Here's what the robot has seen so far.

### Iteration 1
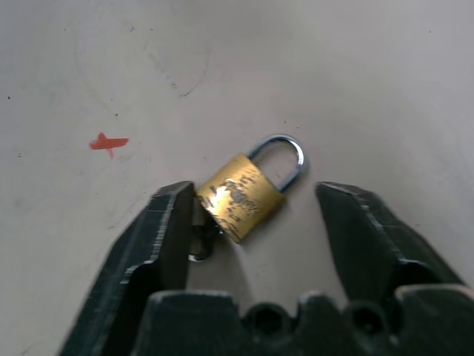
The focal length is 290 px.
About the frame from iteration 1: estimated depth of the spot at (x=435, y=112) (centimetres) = 10.6
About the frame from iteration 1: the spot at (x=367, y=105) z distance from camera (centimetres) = 11.1

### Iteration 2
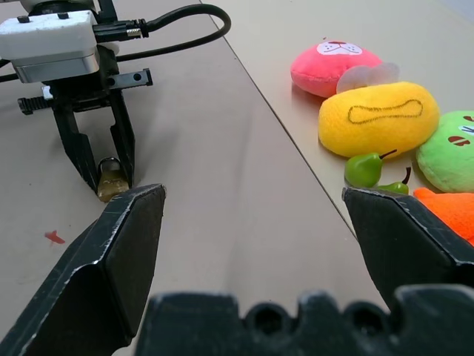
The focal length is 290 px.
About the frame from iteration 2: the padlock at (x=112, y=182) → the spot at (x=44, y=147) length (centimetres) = 7.9
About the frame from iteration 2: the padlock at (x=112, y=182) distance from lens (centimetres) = 21.8
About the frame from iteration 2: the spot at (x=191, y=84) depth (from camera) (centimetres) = 30.5
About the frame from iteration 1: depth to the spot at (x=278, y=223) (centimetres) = 10.3
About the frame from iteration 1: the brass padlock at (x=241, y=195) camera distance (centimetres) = 9.7
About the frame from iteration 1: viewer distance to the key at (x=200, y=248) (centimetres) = 10.3
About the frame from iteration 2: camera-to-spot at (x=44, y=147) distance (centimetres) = 24.4
